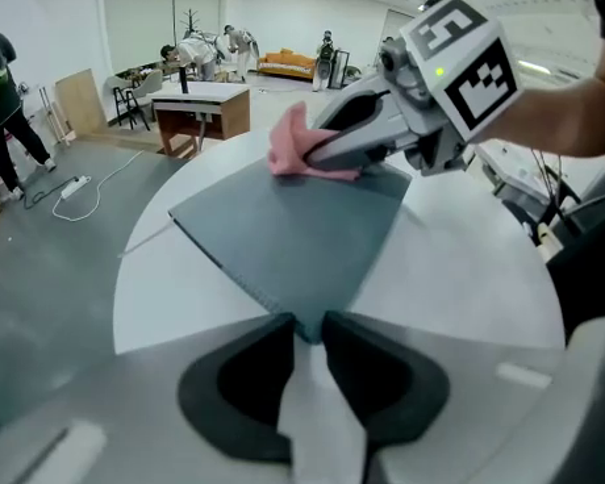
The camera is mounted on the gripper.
Looking through the camera, pixel (466, 212) is about 220 millimetres away.
Between pixel (460, 159) and pixel (130, 220), the distance is 1406 millimetres.
As for pixel (130, 220) and pixel (162, 166), the farther away is pixel (162, 166).
